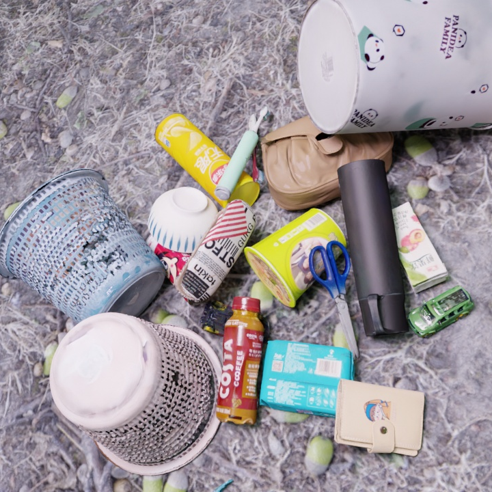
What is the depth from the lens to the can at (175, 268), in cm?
100.4
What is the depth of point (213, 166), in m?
1.025
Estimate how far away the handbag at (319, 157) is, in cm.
98.3
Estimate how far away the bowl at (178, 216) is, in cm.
100.2
